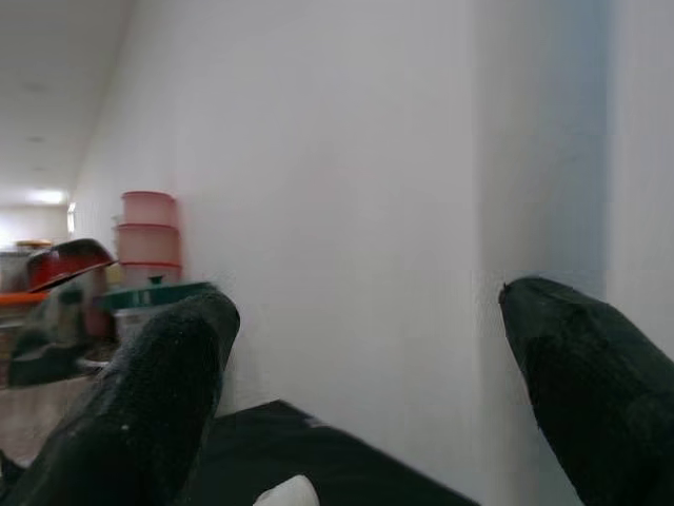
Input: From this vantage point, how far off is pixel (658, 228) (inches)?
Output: 15.8 in
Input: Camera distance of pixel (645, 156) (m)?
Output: 0.409 m
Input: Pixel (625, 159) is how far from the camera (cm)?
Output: 42.2 cm
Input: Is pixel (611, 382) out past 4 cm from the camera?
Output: Yes
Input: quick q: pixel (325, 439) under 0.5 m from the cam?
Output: No
